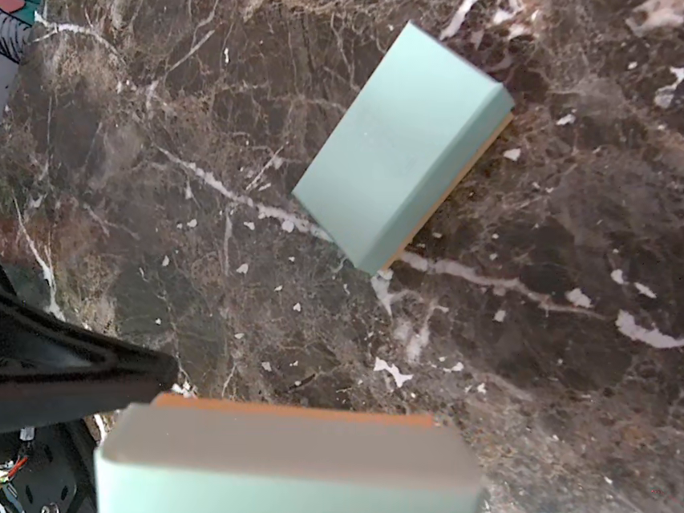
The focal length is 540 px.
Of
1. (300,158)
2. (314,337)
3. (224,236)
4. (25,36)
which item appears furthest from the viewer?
(25,36)

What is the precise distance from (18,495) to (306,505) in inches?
16.90

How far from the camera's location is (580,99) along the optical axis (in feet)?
0.736

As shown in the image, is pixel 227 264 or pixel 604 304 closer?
pixel 604 304

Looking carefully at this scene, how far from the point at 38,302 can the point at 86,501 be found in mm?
168

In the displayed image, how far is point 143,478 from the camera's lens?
6.6cm

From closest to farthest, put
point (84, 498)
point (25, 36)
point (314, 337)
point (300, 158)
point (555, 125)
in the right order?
point (555, 125) → point (314, 337) → point (300, 158) → point (84, 498) → point (25, 36)

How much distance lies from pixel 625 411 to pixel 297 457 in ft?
0.523

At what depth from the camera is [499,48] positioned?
24.7 cm

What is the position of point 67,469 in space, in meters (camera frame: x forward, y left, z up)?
(0.345, 0.196, -0.141)

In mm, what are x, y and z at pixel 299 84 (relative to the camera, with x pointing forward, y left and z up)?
(305, 26, 84)

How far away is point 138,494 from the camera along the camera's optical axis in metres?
0.066

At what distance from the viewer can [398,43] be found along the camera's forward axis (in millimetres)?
238

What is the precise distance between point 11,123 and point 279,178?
364 millimetres

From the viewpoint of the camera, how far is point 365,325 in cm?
25.3

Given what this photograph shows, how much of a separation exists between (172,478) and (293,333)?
0.208 metres

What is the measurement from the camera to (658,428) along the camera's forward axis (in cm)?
18.7

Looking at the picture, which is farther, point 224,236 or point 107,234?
point 107,234

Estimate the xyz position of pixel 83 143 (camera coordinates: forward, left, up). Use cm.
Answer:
(42.2, 20.8, 8.3)

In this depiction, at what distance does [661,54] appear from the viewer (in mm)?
214

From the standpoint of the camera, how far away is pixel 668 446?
0.607 feet

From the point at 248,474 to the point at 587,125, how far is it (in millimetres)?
195

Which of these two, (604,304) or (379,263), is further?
(379,263)
